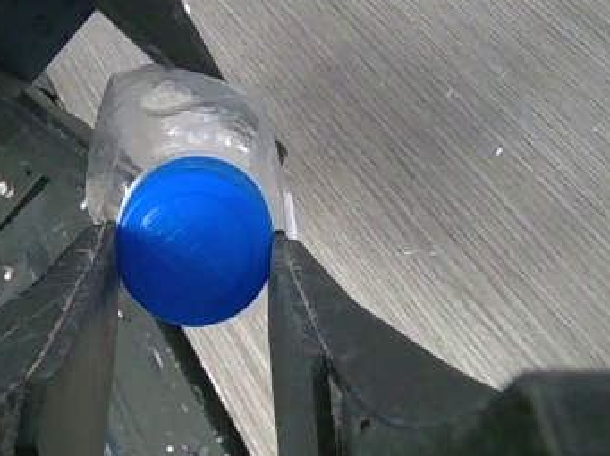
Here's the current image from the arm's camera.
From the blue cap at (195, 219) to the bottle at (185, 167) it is 10 millimeters.
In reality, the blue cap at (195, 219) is 28 millimeters wide.
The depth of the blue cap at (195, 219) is 140 millimeters.
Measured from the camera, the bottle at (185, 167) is 144 millimeters away.
